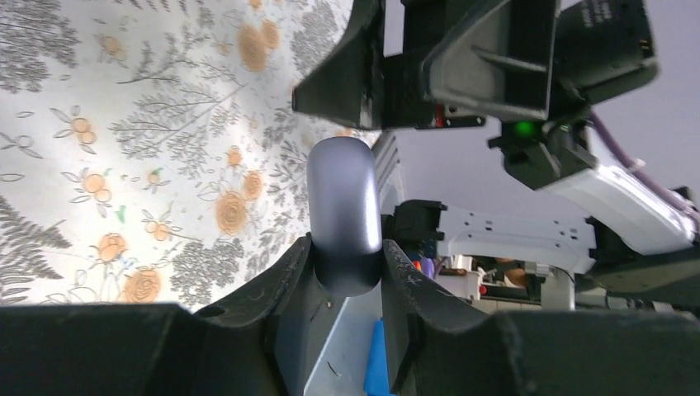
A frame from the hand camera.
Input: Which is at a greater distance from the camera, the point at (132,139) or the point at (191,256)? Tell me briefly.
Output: Probably the point at (191,256).
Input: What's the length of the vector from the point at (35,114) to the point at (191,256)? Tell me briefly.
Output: Best guess: 14.6 centimeters.
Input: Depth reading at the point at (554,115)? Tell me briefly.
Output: Close to 27.9 centimeters.
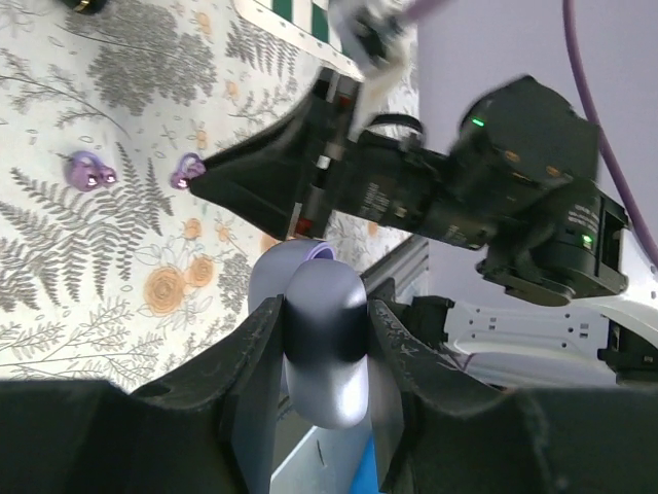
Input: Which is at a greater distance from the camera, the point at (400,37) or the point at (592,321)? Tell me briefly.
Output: Probably the point at (592,321).
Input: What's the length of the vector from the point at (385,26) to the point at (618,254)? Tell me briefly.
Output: Best guess: 21.2 centimeters.
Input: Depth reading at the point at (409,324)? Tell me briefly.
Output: Close to 64.2 centimeters.
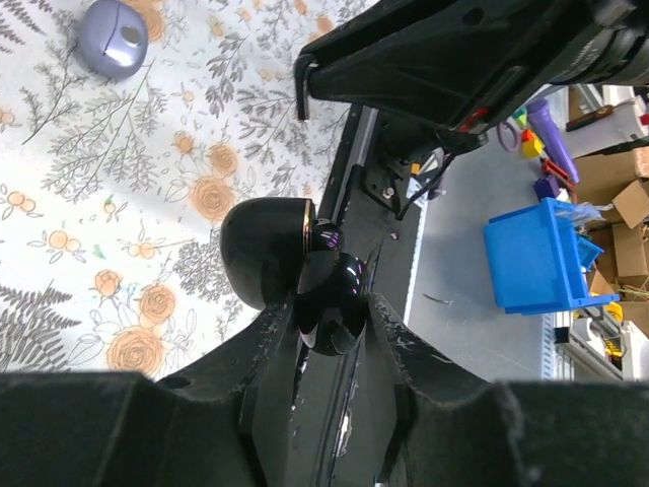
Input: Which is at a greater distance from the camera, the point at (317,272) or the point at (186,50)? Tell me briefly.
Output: Probably the point at (186,50).
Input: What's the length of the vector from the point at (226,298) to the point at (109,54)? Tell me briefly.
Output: Best guess: 21.4 centimeters.
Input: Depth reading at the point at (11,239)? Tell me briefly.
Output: Close to 29.3 centimeters.
